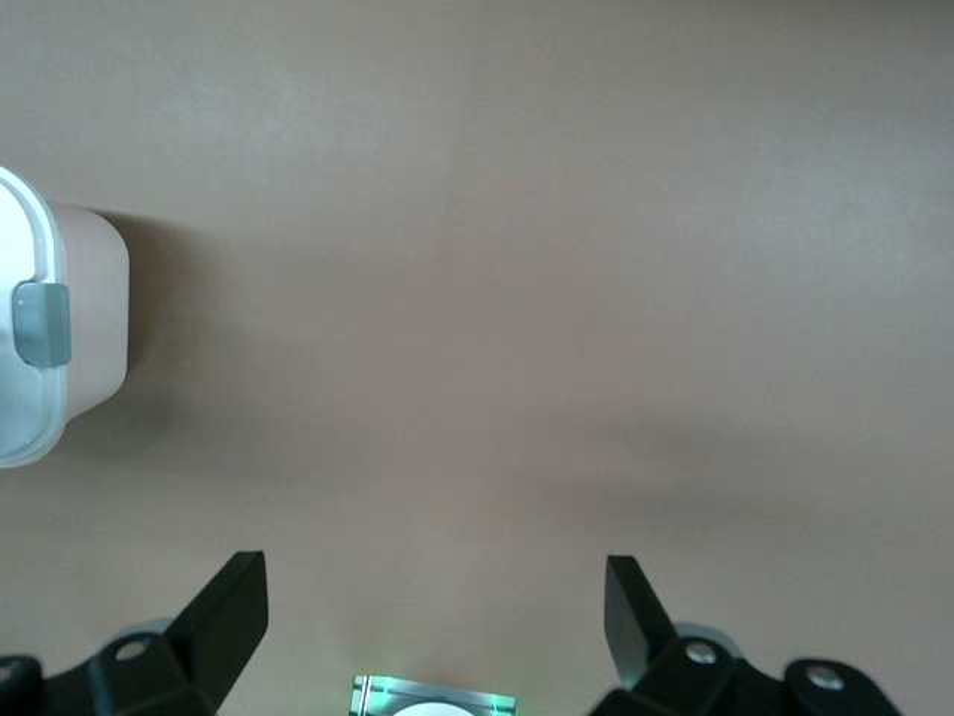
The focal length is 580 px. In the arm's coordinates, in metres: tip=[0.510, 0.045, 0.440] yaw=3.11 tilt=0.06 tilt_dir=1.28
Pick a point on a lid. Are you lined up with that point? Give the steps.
Lid: pixel (35, 297)
Where the gripper would land: (472, 344)
Gap right in the image ≈ -0.322 m
Gap up in the image ≈ 0.063 m
Image right, in the arm's axes = (cos(yaw), sin(yaw)) = (cos(3.11), sin(3.11)) = (-1.000, 0.032)
Image up, in the arm's axes = (-sin(yaw), cos(yaw)) = (-0.032, -1.000)
Move = gap right × image right + gap up × image up = -0.322 × (-1.000, 0.032) + 0.063 × (-0.032, -1.000) = (0.320, -0.073) m
New position = tip + move = (0.510, 0.045) + (0.320, -0.073) = (0.830, -0.028) m
Distance to move = √(0.320² + (-0.073)²) = 0.328 m
Lined up (within 0.02 m)? 0.328 ≥ 0.02, so no
